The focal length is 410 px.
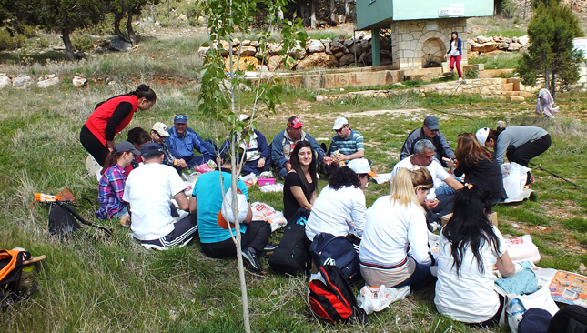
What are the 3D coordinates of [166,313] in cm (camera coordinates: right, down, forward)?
(-96, 111, 310)

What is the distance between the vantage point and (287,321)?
9.95 feet

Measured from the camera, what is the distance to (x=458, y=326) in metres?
2.86

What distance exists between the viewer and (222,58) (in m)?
2.47

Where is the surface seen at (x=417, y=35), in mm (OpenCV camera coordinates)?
(5271, -5562, 17453)

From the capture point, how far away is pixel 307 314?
123 inches

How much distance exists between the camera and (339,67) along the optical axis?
21.5 meters

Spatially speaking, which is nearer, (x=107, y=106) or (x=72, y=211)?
(x=72, y=211)

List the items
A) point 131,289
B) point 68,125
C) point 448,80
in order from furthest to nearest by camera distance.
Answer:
point 448,80, point 68,125, point 131,289

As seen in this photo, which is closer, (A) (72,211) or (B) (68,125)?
(A) (72,211)

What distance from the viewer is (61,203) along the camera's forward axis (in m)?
4.25

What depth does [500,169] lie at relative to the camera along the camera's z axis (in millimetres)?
5172

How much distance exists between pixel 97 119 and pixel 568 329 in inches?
207

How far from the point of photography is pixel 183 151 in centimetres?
692

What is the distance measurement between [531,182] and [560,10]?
1353 centimetres

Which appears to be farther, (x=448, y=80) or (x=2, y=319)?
(x=448, y=80)

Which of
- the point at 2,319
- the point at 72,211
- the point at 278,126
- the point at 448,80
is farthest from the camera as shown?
the point at 448,80

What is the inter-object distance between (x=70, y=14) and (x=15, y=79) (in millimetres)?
8810

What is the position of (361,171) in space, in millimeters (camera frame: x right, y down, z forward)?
(744, 55, 4469)

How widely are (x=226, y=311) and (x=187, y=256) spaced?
2.68 ft

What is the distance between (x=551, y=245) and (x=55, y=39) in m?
31.9

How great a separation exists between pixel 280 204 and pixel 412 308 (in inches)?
105

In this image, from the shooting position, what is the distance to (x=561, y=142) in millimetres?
7691
